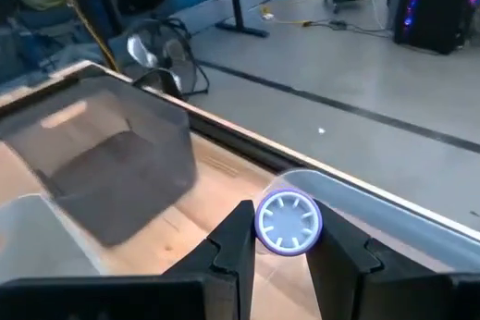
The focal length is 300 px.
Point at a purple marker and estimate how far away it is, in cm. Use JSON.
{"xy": [289, 221], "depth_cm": 8.5}
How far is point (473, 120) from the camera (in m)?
1.578
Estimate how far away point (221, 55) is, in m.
2.711
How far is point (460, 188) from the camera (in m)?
1.268
